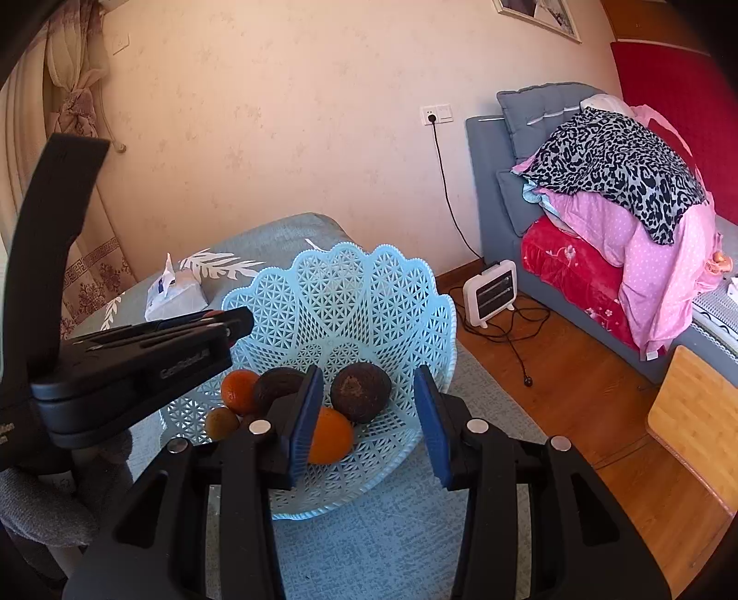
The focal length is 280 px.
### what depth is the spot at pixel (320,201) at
113.4 cm

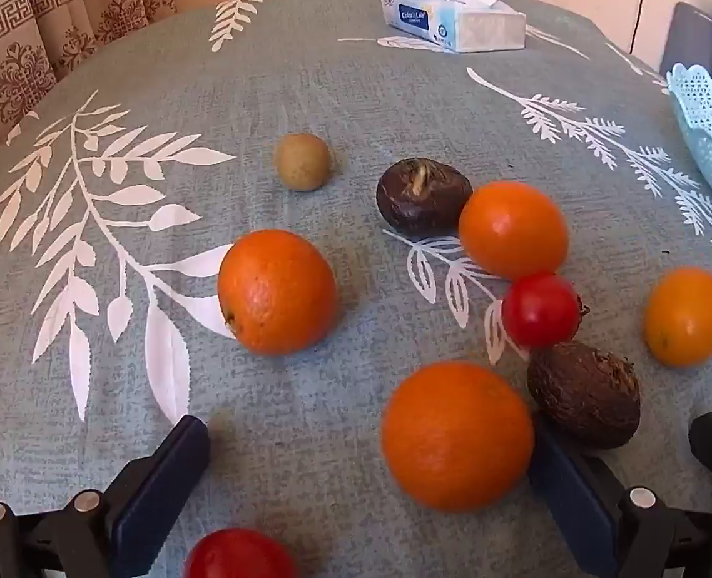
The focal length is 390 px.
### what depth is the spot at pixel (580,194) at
17.2 cm

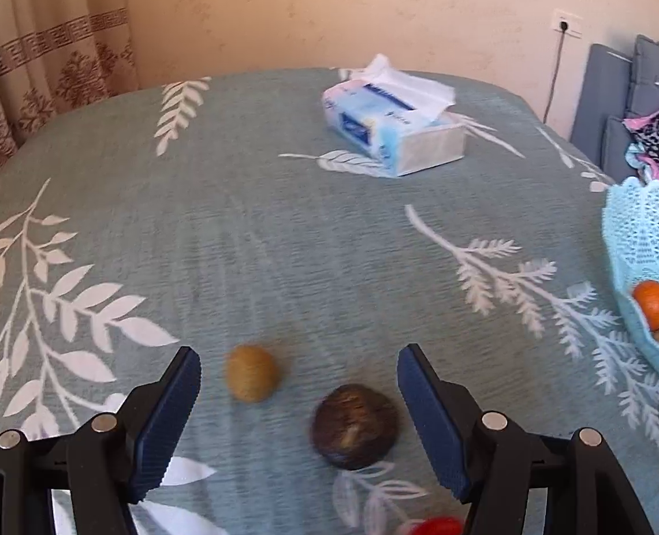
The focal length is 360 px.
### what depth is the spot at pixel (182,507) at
12.5 cm

